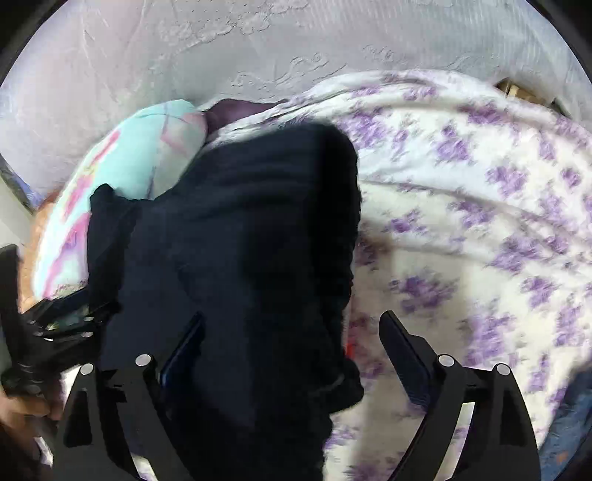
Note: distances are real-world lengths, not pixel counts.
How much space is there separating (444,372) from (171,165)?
0.348 m

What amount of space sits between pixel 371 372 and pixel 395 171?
0.193 meters

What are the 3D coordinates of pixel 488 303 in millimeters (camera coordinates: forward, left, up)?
(155, -181, -49)

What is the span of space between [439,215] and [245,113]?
32.3 centimetres

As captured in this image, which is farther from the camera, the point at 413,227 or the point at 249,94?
the point at 249,94

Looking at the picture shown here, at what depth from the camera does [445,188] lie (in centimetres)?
17.9

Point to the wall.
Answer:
[185,54]

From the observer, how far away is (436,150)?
178mm

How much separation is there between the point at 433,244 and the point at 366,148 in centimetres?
11.7

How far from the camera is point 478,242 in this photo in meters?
0.170

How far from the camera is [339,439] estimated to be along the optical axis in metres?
0.177

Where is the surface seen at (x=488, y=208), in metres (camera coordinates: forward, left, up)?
(0.163, -0.188, 0.044)

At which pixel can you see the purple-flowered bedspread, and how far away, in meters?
[481,221], 0.168 meters

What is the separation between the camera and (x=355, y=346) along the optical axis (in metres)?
0.189

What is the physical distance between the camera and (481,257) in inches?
6.66

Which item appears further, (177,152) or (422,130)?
(177,152)

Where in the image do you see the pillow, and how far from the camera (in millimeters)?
(141,155), 261 millimeters

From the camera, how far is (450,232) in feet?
0.596

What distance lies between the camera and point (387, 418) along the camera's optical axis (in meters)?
0.176
